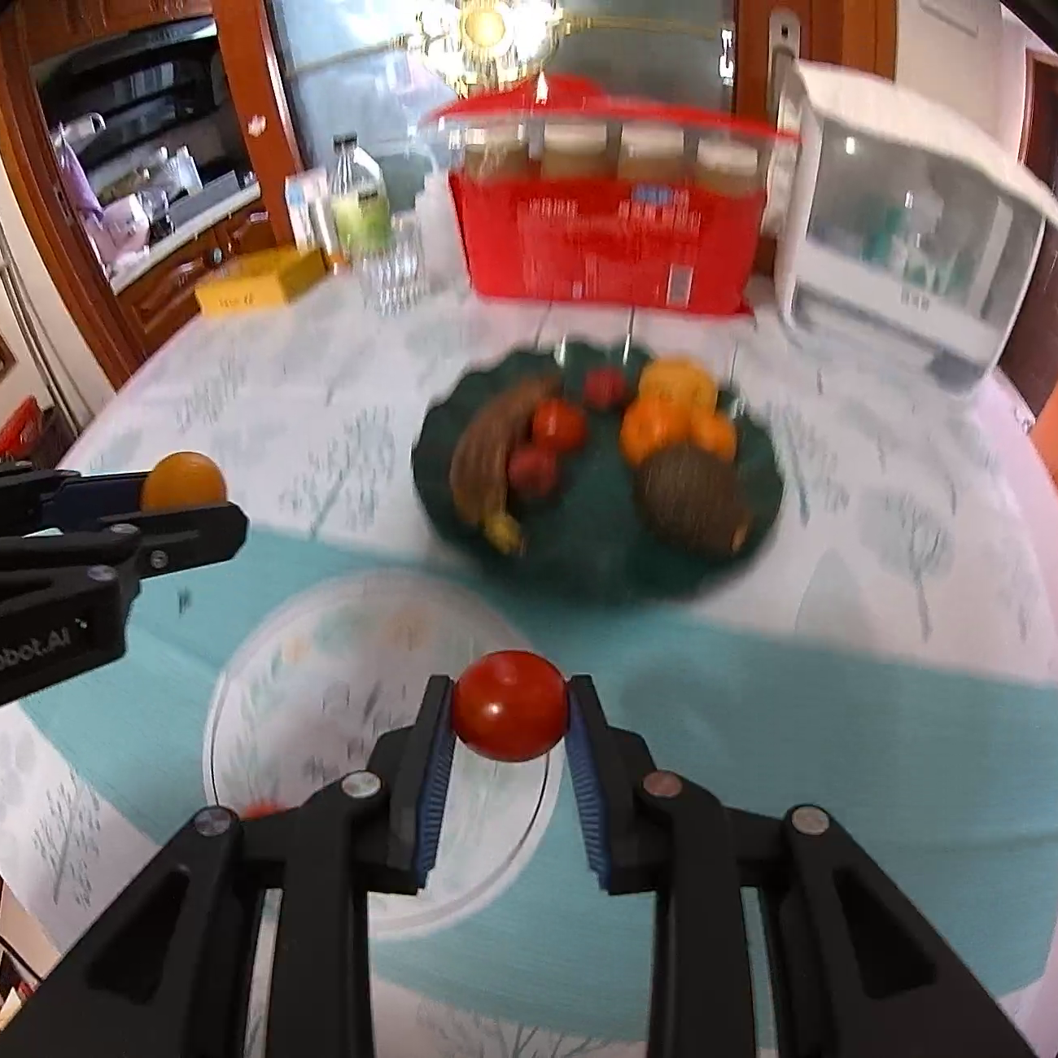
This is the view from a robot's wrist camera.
Input: Is the shiny red tomato at pixel <509, 703> less than 60 mm in width?
Output: Yes.
Input: Is the dark green plate at pixel <590, 548> closer to the camera or farther from it than the shiny red tomato at pixel <509, 703>?
Output: farther
Input: In this photo, which way must the small orange fruit at pixel <183, 479> travel vertically to reach the shiny red tomato at pixel <509, 703>: up or down?
Output: down
Input: For the shiny red tomato at pixel <509, 703>, the stationary target, which direction must the small orange fruit at pixel <183, 479> be moved horizontally in the image?
Output: right
Input: From the camera's view, to reach the dark green plate at pixel <590, 548>, which way must the small orange fruit at pixel <183, 479> travel horizontally?
Output: right
Input: To reach the small orange fruit at pixel <183, 479>, which is stationary, would the dark green plate at pixel <590, 548> move closer to the camera or farther from the camera?
Output: closer
